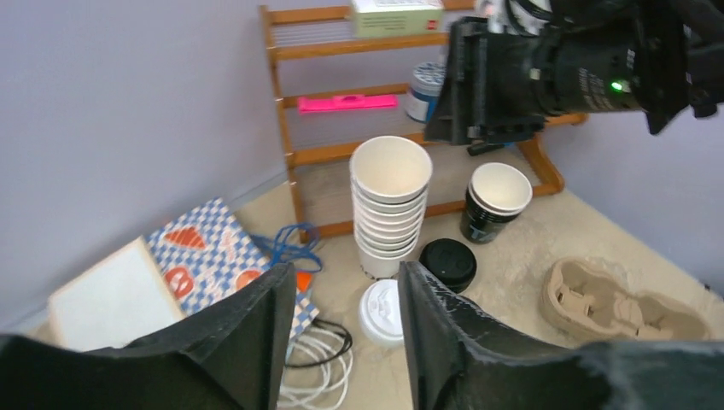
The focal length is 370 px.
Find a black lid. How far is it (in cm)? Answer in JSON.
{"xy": [446, 258], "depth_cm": 56.8}
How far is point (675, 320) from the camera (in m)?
0.51
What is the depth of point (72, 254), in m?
0.52
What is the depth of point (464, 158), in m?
0.74
